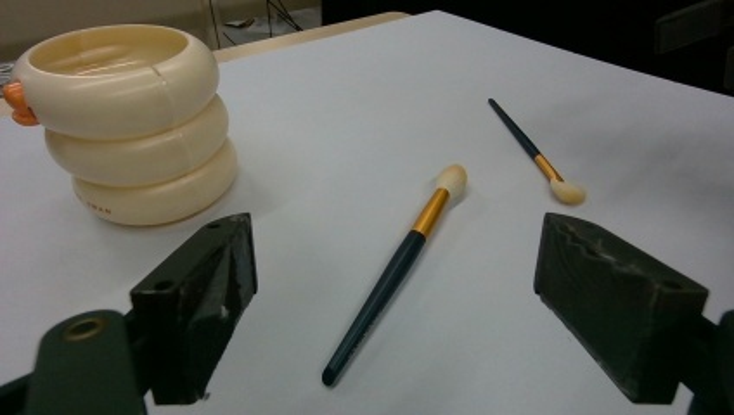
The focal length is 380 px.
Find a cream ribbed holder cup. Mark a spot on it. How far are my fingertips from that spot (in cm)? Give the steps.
Where the fingertips would meet: at (398, 232), depth: about 11.4 cm
Cream ribbed holder cup: at (113, 83), depth: about 18.2 cm
Forward = object depth - fingertip depth = 18.2 - 11.4 = 6.8 cm
Right of the fingertips: about -13.4 cm
Down from the fingertips: about -6.8 cm
Distance = sqrt(forward^2 + right^2 + down^2) = sqrt(6.8^2 + (-13.4)^2 + (-6.8)^2) = 16.5 cm
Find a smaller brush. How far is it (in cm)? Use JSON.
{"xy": [570, 192], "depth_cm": 28.0}
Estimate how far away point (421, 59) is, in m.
0.48
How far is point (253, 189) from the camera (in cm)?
27.5
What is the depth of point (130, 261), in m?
0.22
